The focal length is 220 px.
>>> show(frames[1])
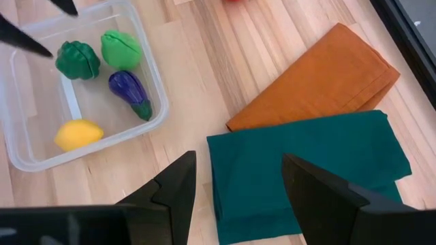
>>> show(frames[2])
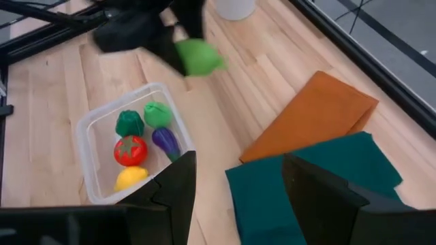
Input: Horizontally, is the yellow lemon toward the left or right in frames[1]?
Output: left
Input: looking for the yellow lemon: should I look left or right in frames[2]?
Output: left
